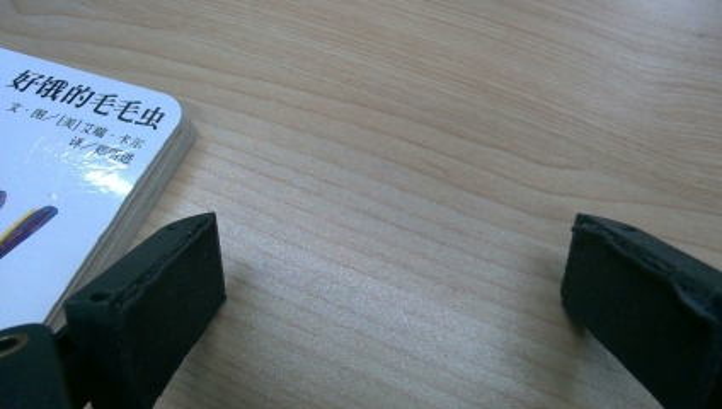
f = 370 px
### is the camera less than 6 in away from the white caterpillar picture book located at (68, 145)
Yes.

### Give me the depth of the spot at (356, 350). Measure in inches. No need to be exact.
4 in.

### From this vantage point, how far off is the spot at (201, 87) (inches)? No need to be exact.
5 in.

### Please tell me the depth of the spot at (302, 287) as seen from the camera. Measure in inches. No need to be exact.
4 in.

